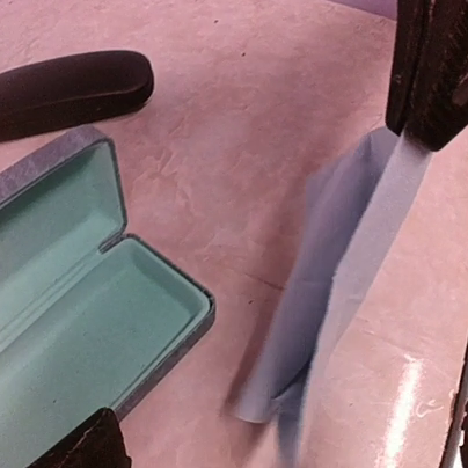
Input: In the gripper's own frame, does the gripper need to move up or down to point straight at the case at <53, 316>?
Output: down
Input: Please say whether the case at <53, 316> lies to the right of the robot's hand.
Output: nope
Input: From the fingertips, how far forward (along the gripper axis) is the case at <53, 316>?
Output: 0.078 meters
